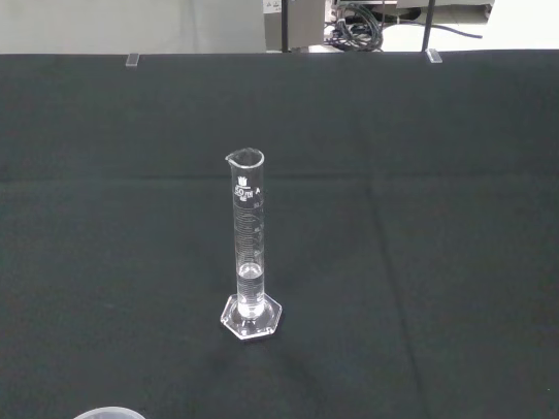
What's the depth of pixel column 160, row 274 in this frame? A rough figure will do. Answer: 67 cm
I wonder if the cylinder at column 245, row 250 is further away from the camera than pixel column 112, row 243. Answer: no
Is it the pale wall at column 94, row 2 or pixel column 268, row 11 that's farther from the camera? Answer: pixel column 268, row 11
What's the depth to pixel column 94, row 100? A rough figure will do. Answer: 93 cm
